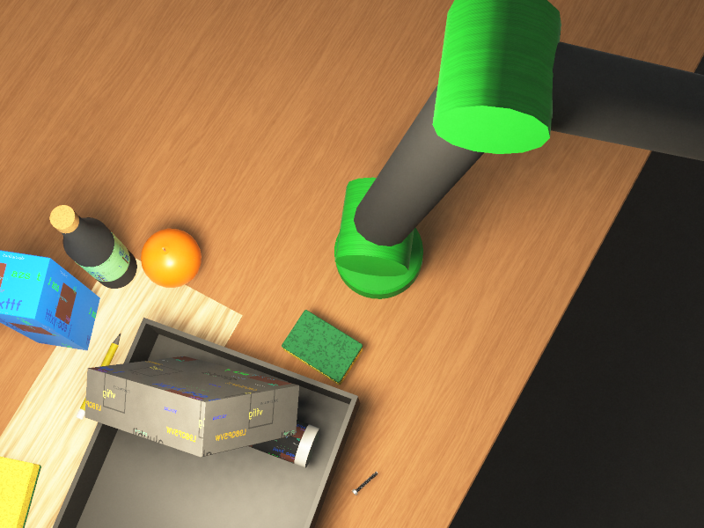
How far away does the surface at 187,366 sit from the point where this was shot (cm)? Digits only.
124

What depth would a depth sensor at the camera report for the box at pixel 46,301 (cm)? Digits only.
119

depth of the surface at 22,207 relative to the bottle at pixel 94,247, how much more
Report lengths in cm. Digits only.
19

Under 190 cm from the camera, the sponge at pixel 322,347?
yes

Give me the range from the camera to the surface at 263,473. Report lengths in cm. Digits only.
130

